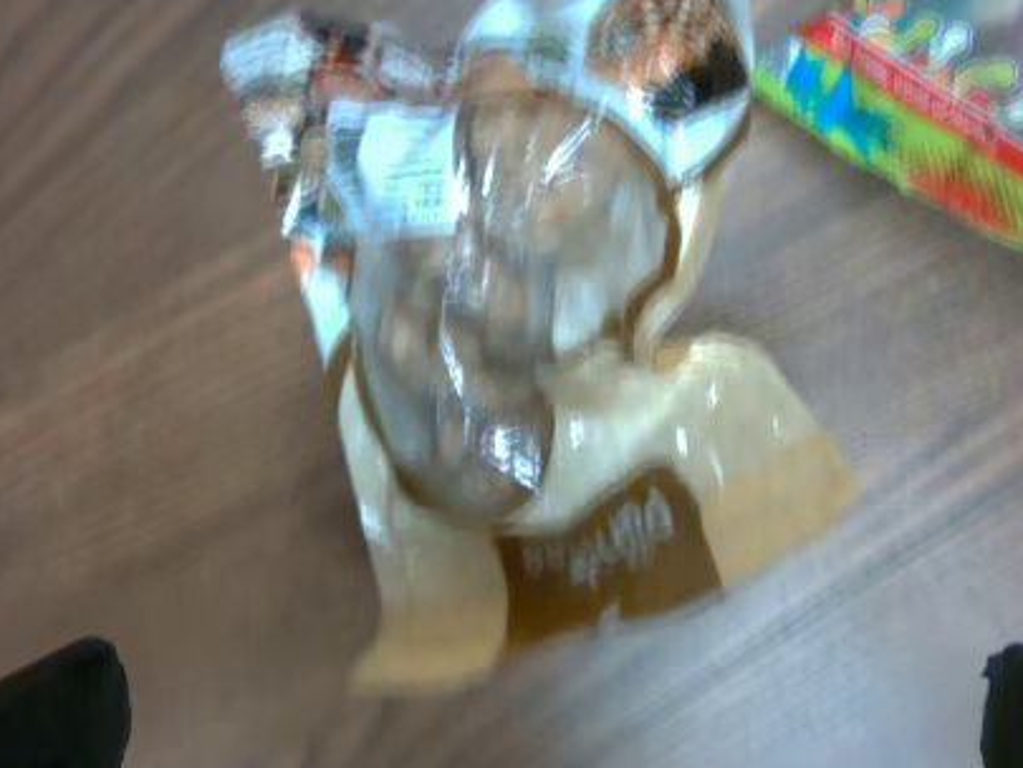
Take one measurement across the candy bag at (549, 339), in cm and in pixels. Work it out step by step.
Physical size ≈ 18.5 cm
Opposite edges: (482, 9), (607, 618)
Apparent size = √((607 - 482)² + (618 - 9)²) = 622 px
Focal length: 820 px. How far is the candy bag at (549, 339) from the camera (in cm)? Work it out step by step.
Distance = focal length · physical size / apparent size = 820 · 18.5 / 622 = 24.4 cm
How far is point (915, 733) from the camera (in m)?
0.304
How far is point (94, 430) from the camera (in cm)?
28.2
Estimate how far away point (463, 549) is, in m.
0.272
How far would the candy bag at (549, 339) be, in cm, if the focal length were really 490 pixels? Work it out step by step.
Distance = focal length · physical size / apparent size = 490 · 18.5 / 622 = 14.6 cm
